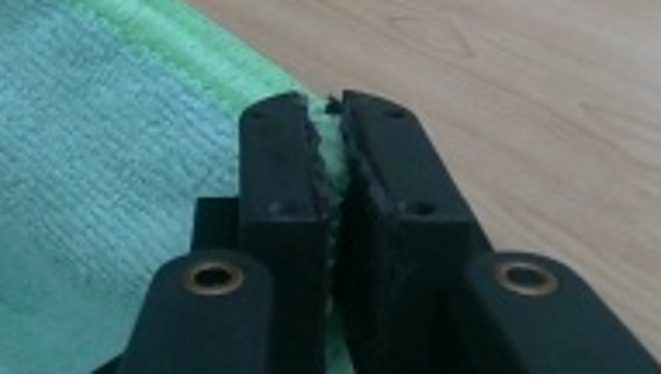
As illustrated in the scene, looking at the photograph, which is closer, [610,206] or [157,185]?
[157,185]

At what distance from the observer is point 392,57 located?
251 millimetres

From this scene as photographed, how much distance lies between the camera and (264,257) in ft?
0.249

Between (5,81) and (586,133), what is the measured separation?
17.6 cm

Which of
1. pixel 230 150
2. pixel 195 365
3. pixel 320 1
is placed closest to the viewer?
pixel 195 365

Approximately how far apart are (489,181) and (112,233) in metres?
0.140

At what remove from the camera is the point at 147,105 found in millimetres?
99

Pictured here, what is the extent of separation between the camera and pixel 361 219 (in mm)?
86

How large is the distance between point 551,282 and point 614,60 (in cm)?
20.0

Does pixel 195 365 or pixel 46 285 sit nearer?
pixel 195 365

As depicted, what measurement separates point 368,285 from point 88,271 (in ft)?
0.151

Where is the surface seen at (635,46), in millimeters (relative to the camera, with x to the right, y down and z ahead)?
(101, -47, 258)

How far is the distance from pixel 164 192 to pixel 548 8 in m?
0.207

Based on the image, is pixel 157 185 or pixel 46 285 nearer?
pixel 157 185

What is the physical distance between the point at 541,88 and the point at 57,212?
0.577ft

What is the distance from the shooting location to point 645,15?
268 millimetres

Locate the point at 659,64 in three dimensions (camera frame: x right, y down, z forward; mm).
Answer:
(106, -41, 253)

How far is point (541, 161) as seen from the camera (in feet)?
0.743

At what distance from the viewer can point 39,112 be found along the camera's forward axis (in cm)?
10.9

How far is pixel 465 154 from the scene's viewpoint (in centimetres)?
22.7

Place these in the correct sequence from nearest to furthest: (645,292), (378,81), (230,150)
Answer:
(230,150), (645,292), (378,81)

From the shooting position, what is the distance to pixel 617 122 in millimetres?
237

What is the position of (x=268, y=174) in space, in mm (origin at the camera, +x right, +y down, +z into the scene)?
(-7, -1, 81)
